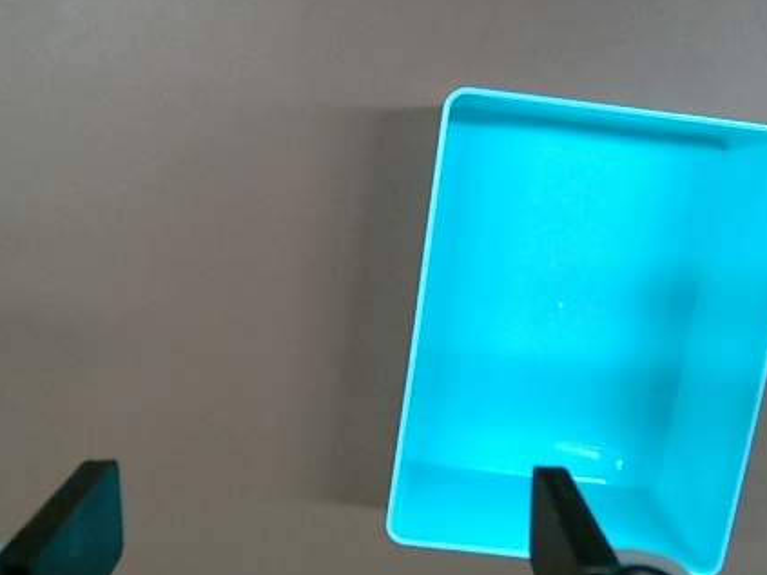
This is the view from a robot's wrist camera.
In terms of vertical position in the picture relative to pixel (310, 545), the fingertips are further up.
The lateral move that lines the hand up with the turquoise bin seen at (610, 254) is 20 centimetres to the right.
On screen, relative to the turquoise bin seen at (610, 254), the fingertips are lower.
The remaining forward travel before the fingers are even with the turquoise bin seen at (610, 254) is 40 centimetres.
